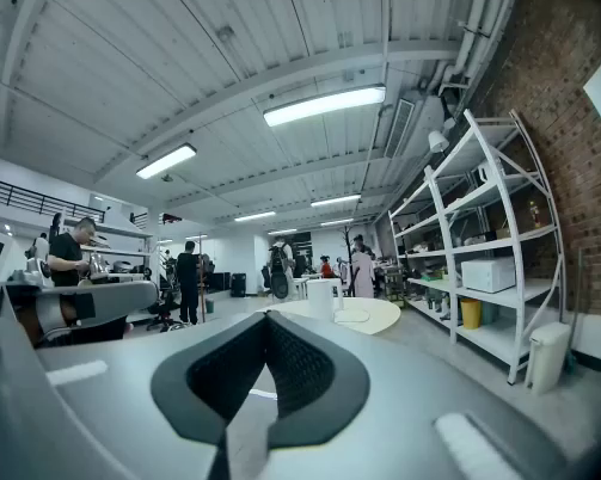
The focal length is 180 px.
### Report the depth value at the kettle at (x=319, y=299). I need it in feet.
3.1

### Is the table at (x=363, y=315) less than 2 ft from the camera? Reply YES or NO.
NO

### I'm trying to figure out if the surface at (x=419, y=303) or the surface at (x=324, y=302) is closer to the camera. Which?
surface at (x=324, y=302)

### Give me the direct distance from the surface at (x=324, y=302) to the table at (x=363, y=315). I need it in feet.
1.0

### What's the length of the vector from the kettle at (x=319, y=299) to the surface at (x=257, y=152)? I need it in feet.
8.4

